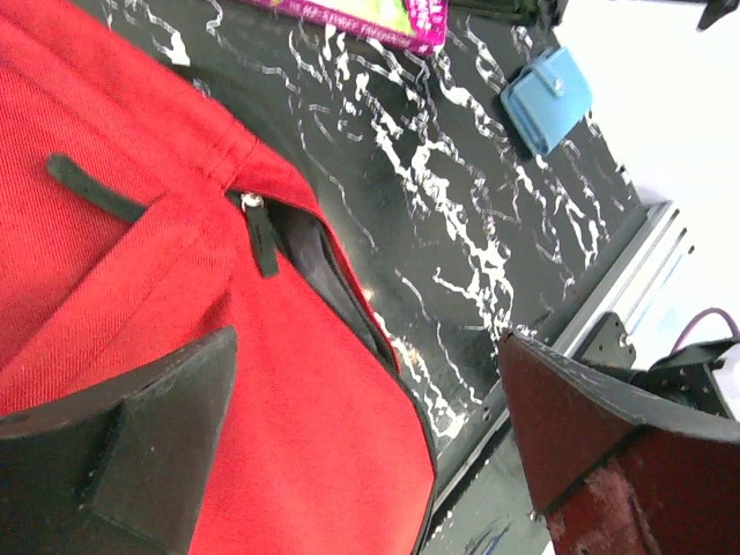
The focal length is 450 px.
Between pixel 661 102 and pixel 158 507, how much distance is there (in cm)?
63.3

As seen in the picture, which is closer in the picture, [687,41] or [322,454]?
[322,454]

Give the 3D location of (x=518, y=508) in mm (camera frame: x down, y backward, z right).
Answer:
(210, -415, 136)

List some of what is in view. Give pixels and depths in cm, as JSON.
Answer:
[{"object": "red fabric", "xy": [150, 290], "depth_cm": 19.4}]

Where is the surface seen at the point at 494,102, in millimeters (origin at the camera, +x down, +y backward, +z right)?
(-175, -437, 119)

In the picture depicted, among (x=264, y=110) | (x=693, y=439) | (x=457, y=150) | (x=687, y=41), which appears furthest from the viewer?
(x=687, y=41)

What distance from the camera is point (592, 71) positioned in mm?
543

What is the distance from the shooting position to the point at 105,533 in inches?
3.08

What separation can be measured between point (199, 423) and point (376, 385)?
15.2cm

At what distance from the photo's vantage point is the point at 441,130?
1.314ft

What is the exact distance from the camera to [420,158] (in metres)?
0.387

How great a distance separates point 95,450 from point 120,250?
0.132 meters

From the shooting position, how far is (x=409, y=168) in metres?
0.381

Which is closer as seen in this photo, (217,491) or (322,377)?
(217,491)

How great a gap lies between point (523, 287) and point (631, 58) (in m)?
0.311

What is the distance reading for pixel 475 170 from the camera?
16.49 inches

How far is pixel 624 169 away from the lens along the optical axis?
570mm

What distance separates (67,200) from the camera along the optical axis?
187 mm
